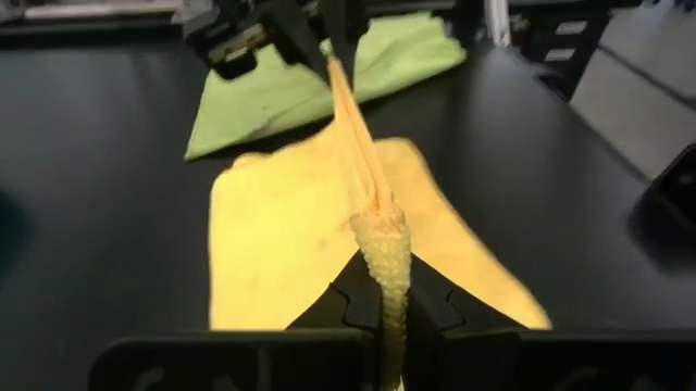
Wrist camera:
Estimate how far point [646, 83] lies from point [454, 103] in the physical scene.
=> ~245.9 cm
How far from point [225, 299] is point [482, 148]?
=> That's roughly 23.3 cm.
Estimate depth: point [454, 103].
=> Around 35.1 cm.
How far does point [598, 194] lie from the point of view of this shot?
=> Around 26.0 cm.
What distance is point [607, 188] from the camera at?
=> 26.4 cm, roughly.
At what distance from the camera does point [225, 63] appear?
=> 27.9 cm or so.
